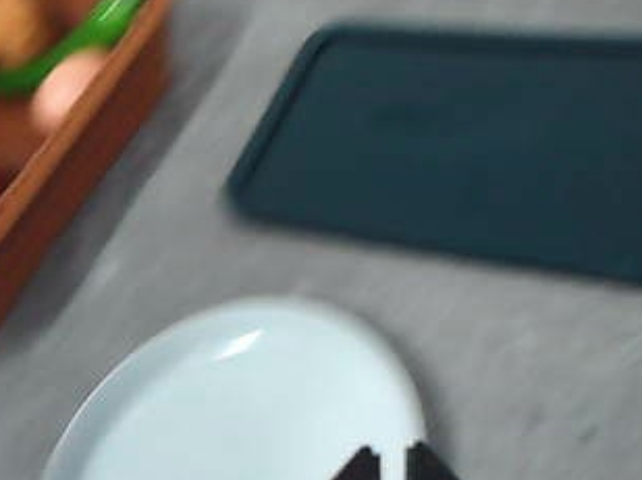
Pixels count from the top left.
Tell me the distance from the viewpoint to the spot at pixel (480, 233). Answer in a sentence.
The picture puts the spot at pixel (480, 233) at a depth of 46.8 cm.

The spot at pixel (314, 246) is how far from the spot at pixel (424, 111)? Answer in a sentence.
As the crow flies, the spot at pixel (424, 111) to the spot at pixel (314, 246) is 10.3 cm.

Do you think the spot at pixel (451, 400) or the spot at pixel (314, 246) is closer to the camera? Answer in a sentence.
Of the spot at pixel (451, 400) and the spot at pixel (314, 246), the camera is closer to the spot at pixel (451, 400).

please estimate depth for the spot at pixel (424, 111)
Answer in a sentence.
The spot at pixel (424, 111) sits 53.3 cm from the camera.

